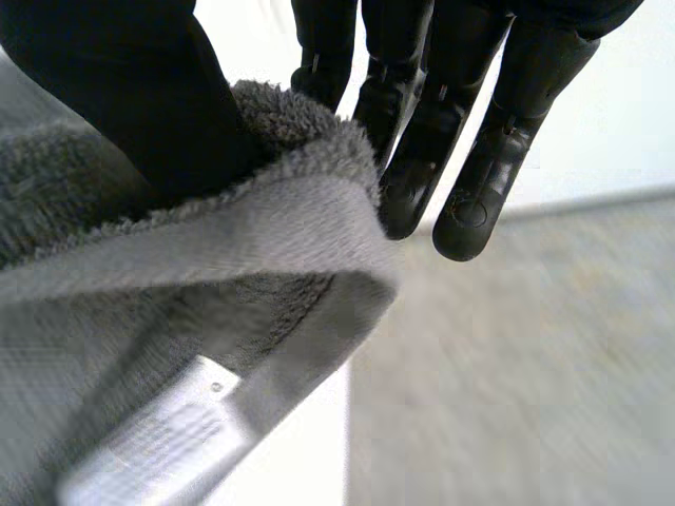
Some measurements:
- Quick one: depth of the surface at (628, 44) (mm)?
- About 663 mm.
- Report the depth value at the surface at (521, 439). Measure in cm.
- Its depth is about 55.0 cm.
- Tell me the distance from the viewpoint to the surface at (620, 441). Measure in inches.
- The camera is 20.5 in from the surface at (620, 441).
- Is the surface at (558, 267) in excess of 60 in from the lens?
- no
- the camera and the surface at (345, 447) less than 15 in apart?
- no
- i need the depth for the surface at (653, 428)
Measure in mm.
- It's about 519 mm away.
